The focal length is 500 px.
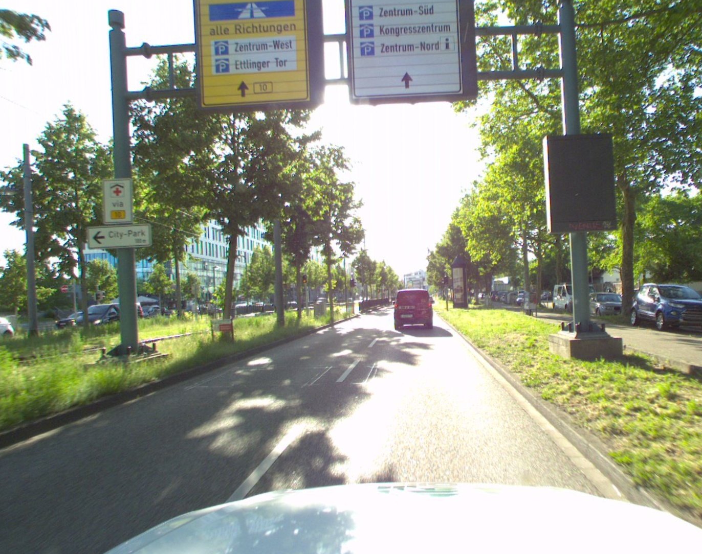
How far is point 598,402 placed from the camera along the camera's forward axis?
5.48 m

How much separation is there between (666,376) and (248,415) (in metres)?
5.85

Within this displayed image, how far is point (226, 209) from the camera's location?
13.2 metres

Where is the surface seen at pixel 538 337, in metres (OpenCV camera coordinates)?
(5.23, 1.66, 13.19)

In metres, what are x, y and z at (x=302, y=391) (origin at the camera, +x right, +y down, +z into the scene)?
(-0.75, 1.84, 8.18)

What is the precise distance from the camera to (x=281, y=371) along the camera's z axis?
1055 cm

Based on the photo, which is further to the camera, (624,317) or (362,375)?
(624,317)

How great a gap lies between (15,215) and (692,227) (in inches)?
1817

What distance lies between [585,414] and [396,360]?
6.43m

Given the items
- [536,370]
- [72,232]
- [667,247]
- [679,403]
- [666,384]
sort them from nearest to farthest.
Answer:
[679,403] → [666,384] → [536,370] → [72,232] → [667,247]

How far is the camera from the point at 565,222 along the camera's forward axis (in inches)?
369

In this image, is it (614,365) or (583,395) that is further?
(614,365)

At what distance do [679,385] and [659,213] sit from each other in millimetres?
41324

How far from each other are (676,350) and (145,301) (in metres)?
82.4

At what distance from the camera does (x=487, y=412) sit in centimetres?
615

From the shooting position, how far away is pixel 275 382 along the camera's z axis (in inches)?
357

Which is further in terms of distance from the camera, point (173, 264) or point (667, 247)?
point (667, 247)

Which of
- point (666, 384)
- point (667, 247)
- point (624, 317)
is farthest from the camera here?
point (667, 247)

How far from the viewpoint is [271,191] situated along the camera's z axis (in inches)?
599

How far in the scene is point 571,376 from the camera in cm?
723

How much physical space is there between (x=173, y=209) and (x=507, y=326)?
11711 millimetres

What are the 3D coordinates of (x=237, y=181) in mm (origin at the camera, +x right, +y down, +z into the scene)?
(-2946, -2509, 13881)

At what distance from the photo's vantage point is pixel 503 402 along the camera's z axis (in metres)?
6.64
